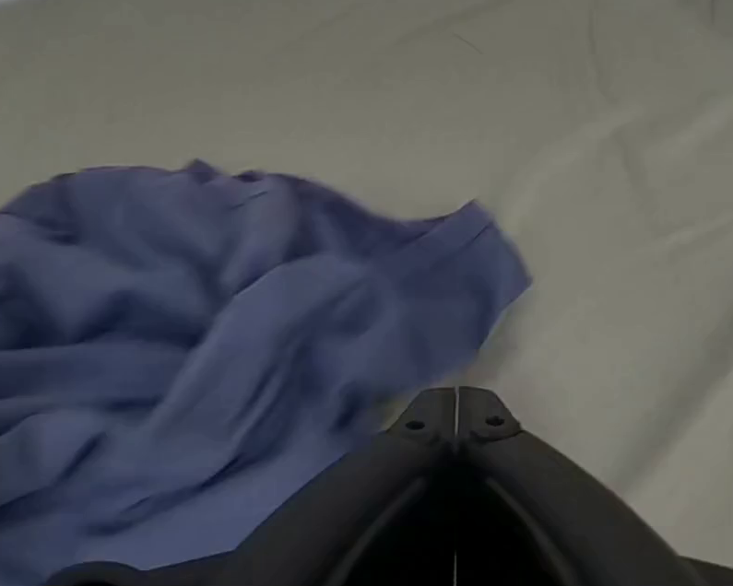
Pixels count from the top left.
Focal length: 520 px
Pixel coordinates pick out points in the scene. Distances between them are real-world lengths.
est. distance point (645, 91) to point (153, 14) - 57.8 cm
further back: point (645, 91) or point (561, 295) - point (645, 91)
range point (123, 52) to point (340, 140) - 32.8 cm
